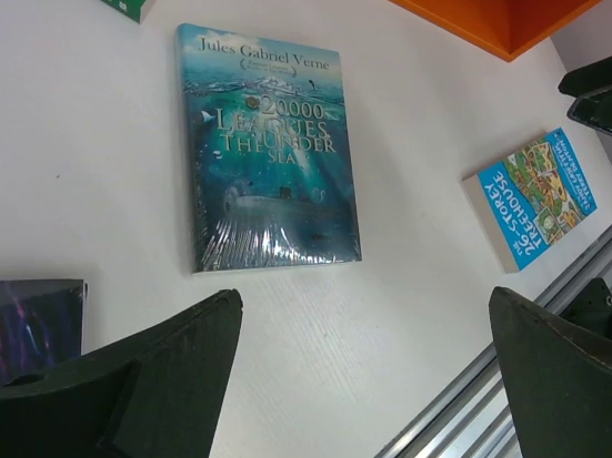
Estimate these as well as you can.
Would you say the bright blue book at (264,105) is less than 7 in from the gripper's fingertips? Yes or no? No
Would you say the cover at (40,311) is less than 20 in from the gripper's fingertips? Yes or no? Yes
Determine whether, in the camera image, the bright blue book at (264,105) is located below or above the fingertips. Above
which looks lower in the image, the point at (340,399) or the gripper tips The point at (340,399)
